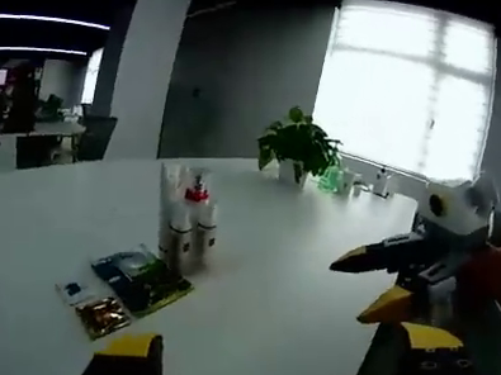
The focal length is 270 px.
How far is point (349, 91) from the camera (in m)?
2.474
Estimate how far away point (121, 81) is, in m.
2.264
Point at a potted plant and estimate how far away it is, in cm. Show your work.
Location: (297, 142)
Edges: (279, 170), (319, 126)
Size in the image = sqrt((319 - 279)^2 + (170 - 126)^2) = 59 px
Real size ≈ 28.4 cm
Distance = focal length * real size / size in the image = 270 * 28.4 / 59 = 130.0 cm
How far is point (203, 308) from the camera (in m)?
0.354
